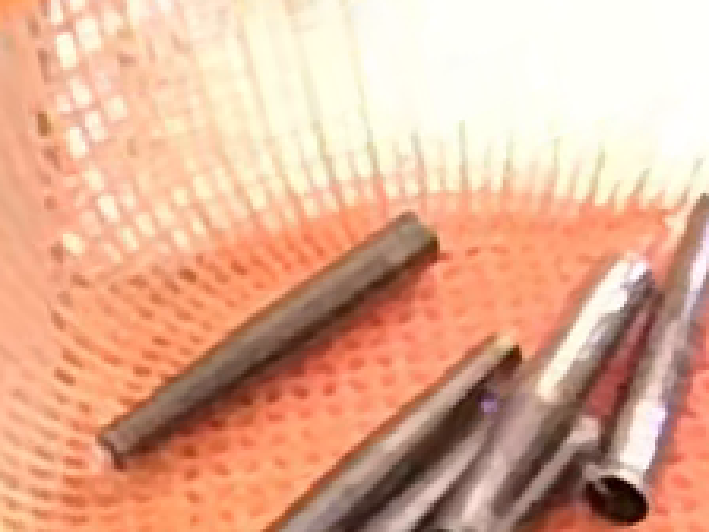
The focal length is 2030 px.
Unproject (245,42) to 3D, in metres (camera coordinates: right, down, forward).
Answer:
(-0.041, -0.084, 0.761)

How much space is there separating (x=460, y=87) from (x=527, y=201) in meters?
0.051

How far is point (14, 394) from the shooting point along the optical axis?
688 millimetres

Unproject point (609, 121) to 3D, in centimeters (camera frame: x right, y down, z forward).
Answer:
(9.7, -5.5, 77.5)

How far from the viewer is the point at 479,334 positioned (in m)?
0.719

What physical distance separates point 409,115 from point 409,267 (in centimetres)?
7.7

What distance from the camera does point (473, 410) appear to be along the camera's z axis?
67.1cm

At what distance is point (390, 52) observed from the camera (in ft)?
2.546

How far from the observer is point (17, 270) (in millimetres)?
713

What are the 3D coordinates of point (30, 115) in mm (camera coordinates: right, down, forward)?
(-114, -53, 716)

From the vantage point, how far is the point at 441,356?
2.336ft

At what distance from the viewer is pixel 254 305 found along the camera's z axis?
75.7cm

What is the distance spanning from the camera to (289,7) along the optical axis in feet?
2.497

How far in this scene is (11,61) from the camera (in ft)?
2.311
